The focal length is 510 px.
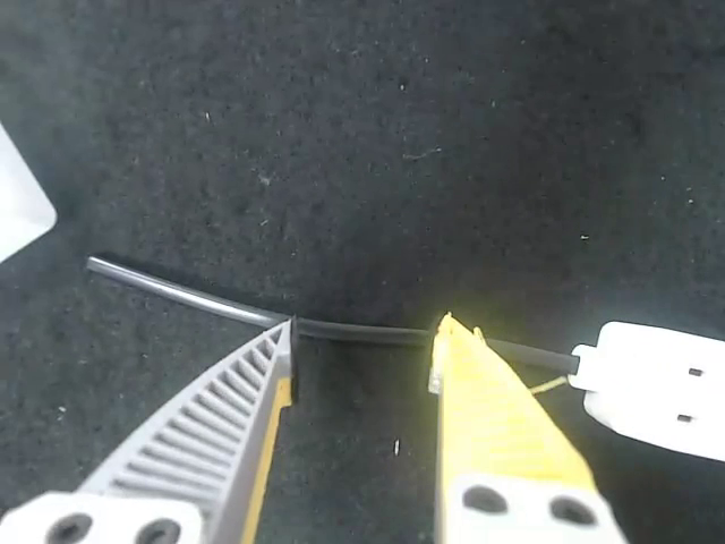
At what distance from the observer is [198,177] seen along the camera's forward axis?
5.58 inches

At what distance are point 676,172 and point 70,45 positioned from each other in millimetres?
174

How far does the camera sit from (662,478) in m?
0.149

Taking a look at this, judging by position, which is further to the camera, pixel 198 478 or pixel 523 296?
pixel 523 296

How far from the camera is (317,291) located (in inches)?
5.65

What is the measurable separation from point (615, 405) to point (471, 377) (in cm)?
5.6

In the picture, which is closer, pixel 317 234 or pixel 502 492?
pixel 502 492

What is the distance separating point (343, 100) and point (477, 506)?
0.354 ft

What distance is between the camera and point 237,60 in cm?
14.3

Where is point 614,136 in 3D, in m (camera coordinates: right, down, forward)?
(0.076, -0.037, 0.148)

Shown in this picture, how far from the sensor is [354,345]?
14.4cm

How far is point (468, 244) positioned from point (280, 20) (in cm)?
8.1

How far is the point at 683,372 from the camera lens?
0.130 meters

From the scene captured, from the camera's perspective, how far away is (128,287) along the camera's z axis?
0.140 metres

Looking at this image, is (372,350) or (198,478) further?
(372,350)

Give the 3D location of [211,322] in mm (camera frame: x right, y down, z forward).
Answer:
(-38, 16, 142)

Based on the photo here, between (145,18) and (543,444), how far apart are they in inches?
5.59

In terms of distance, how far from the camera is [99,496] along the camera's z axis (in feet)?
0.236

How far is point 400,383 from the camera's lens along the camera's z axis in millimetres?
145

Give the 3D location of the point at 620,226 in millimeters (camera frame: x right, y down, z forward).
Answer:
(78, -11, 149)

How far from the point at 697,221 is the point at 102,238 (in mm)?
168
